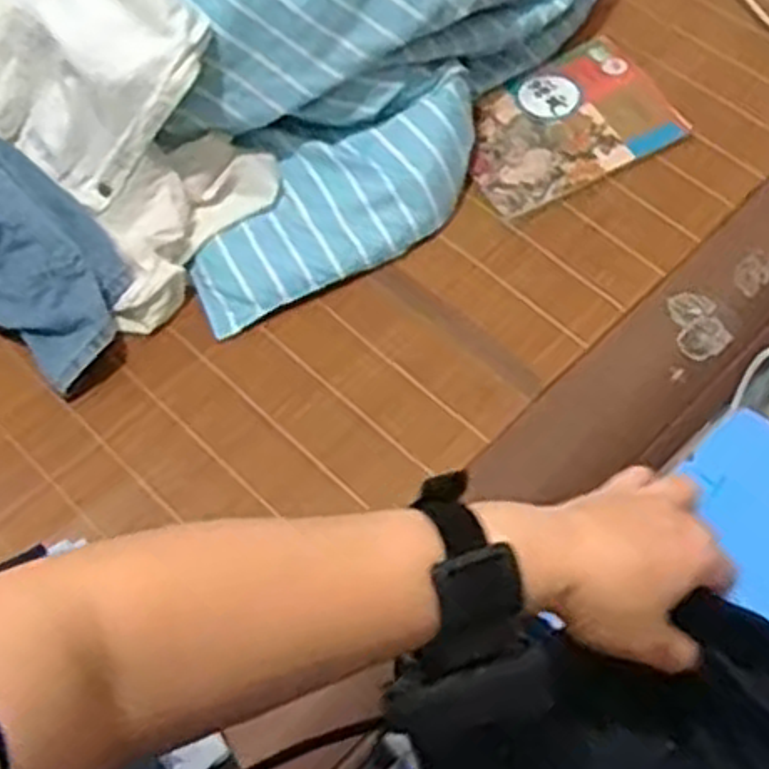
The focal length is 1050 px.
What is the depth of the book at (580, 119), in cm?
123.0
